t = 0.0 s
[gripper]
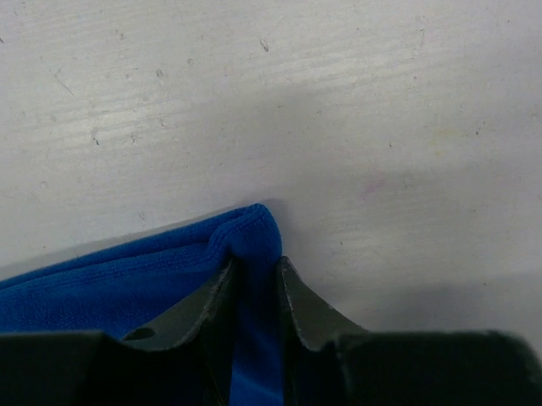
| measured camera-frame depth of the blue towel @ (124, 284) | 15.7 centimetres |
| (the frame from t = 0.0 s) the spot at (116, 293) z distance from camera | 15.8 centimetres |
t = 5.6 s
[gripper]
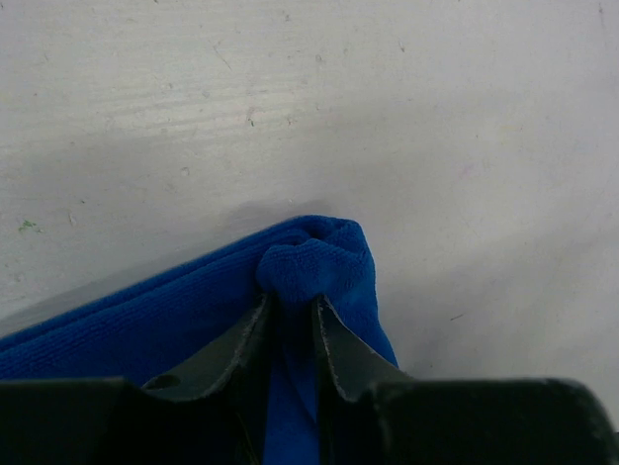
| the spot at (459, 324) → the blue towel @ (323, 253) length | 11.7 centimetres |
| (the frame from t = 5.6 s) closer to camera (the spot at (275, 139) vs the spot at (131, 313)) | The spot at (131, 313) |
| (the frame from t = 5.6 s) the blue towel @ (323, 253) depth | 15.2 centimetres |
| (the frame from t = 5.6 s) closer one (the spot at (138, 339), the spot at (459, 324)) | The spot at (138, 339) |
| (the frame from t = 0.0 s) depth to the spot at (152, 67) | 13.8 centimetres |
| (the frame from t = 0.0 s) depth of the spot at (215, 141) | 14.3 centimetres |
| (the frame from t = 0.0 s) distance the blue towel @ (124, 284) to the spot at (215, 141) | 7.9 centimetres |
